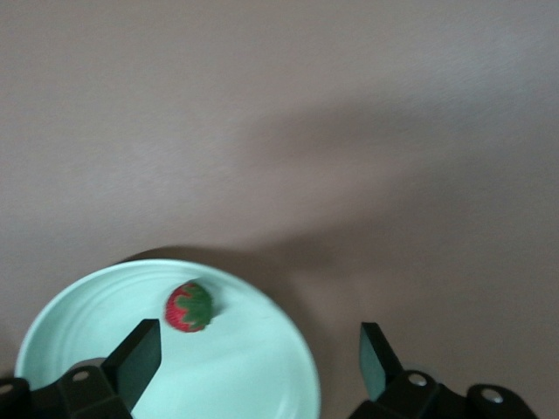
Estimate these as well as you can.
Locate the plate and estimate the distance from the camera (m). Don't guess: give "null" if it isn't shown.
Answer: (x=254, y=374), 0.24 meters
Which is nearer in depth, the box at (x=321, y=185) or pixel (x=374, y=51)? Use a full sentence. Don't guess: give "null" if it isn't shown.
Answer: null
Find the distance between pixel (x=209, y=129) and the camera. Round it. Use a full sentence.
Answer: From where the picture was taken, pixel (x=209, y=129) is about 0.22 meters away.
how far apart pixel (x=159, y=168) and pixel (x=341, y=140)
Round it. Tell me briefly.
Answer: Straight-line distance, pixel (x=159, y=168) to pixel (x=341, y=140): 0.12 meters.
